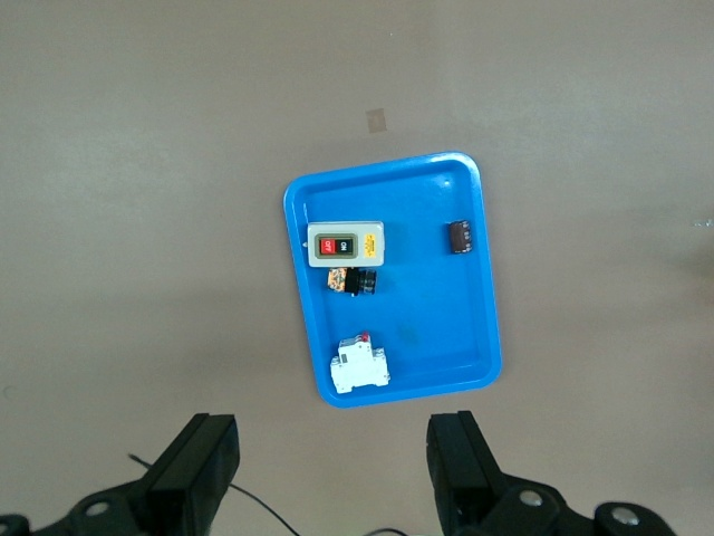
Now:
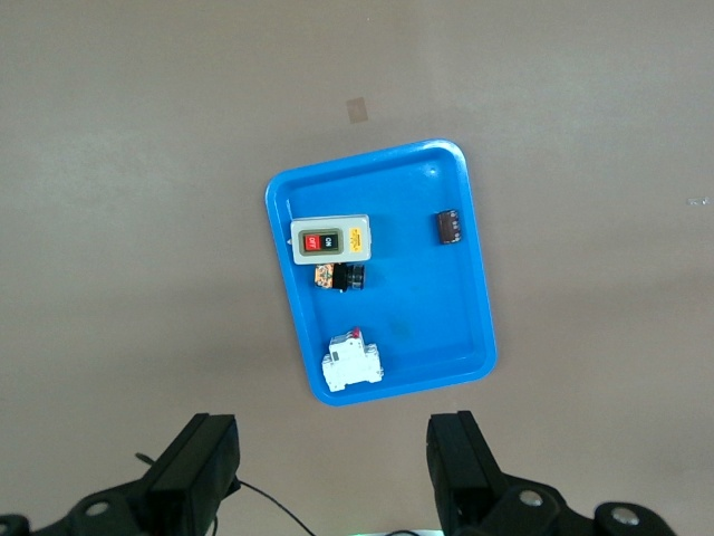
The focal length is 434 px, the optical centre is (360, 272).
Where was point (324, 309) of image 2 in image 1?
[335, 312]
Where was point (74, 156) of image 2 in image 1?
[99, 153]
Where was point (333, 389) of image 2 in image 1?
[340, 391]
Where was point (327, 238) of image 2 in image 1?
[342, 242]
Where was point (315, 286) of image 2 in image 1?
[327, 289]
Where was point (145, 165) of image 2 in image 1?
[168, 164]
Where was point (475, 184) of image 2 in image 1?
[488, 197]
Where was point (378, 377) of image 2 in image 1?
[385, 381]
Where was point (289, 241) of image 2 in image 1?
[305, 244]
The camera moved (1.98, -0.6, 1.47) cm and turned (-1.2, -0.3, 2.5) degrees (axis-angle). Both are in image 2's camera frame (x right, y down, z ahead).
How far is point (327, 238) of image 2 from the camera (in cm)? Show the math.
Match in image 1: (342, 242)
Lens distortion: small
Without the rotation = (342, 242) rotated by (1.2, 0.3, -2.5) degrees = (343, 234)
Shift in x = 343 - 327 = 16 px
Pixels from centre = 343 - 360 = -17 px
Depth = (focal length × move right - pixels from centre × move ahead) / shift = (434 × 1.98 - (-17) × 1.47) / 16 = (859.32 - (-24.99)) / 16 = 884.31 / 16 = 55.3 cm
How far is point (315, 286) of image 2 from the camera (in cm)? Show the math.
Match in image 1: (327, 289)
Lens distortion: small
Without the rotation = (327, 289) rotated by (1.2, 0.3, -2.5) degrees = (330, 281)
Shift in x = 330 - 315 = 15 px
Pixels from centre = 330 - 360 = -30 px
Depth = (focal length × move right - pixels from centre × move ahead) / shift = (434 × 1.98 - (-30) × 1.47) / 15 = (859.32 - (-44.1)) / 15 = 903.42 / 15 = 60.2 cm
